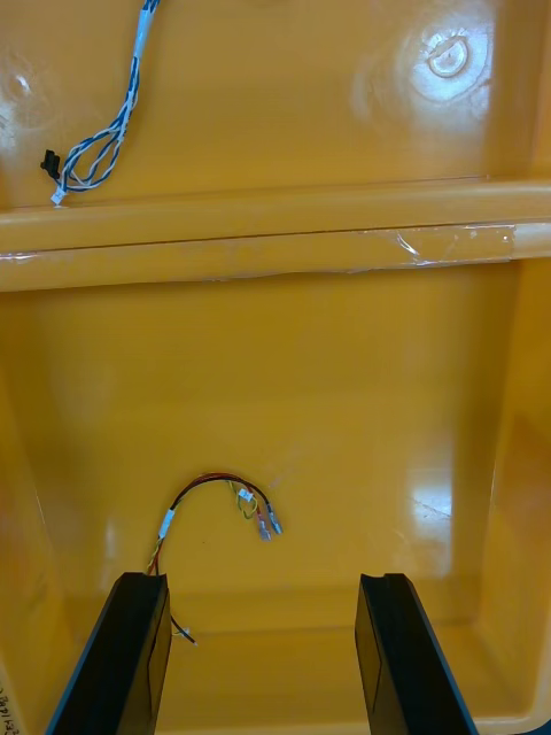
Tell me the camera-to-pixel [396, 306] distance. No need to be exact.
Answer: 258 mm.
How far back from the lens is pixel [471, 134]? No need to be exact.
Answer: 230 mm.
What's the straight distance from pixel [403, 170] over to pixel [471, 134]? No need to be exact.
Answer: 38 mm.
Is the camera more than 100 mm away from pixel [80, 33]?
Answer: Yes.
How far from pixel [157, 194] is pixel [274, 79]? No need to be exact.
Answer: 81 mm.
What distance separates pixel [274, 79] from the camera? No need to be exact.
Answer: 220 mm.
